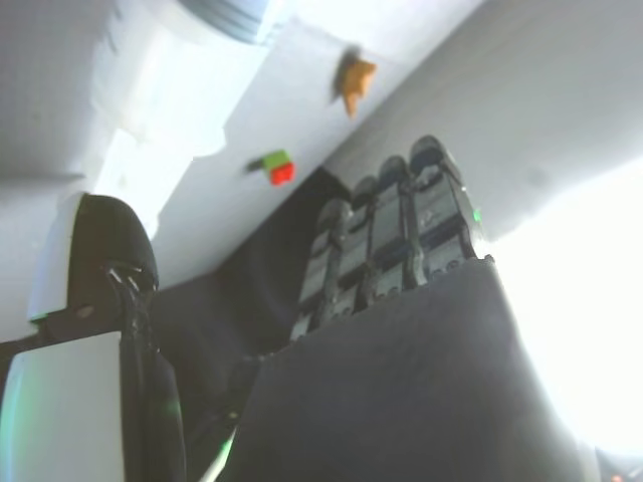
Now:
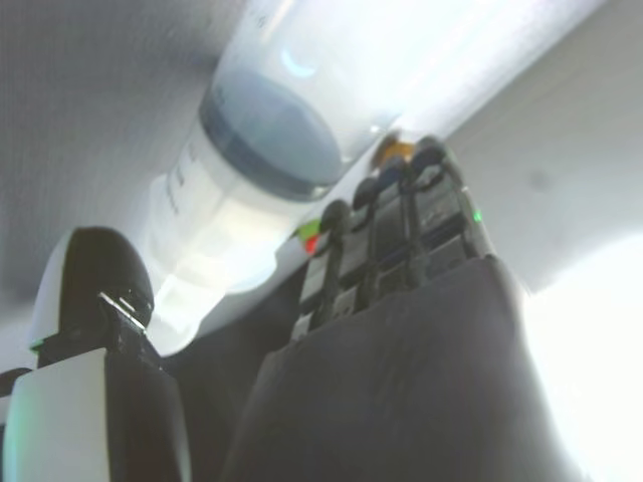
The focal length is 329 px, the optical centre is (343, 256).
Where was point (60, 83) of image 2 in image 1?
out of view
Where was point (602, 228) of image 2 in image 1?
[560, 172]
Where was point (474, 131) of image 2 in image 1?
[442, 76]
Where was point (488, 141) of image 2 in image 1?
[456, 86]
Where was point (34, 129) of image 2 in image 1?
out of view
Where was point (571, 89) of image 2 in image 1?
[533, 31]
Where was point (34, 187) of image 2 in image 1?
out of view
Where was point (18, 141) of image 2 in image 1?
out of view
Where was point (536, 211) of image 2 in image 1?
[499, 157]
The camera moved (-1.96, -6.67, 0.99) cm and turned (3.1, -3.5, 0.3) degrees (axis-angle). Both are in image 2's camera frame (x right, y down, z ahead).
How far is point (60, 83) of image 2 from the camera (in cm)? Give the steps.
Match in image 1: out of view, so can't triangulate
Depth by eye ~ 12.5 cm
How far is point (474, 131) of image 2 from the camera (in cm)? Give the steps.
Match in image 1: (442, 76)
Lens distortion: small
With the camera's turn undone = (442, 76) rotated by (-3.1, 3.5, -0.3) degrees = (460, 95)
Disparity in y = 95 - 131 = -36 px
Pixels from centre = 95 - 256 = -161 px
Depth = (focal length * move down - pixels from centre * move ahead) / disparity = (329 * (-6.67) - (-161) * 0.99) / (-36) = (-2194.43 - (-159.39)) / (-36) = -2035.04 / (-36) = 56.5 cm
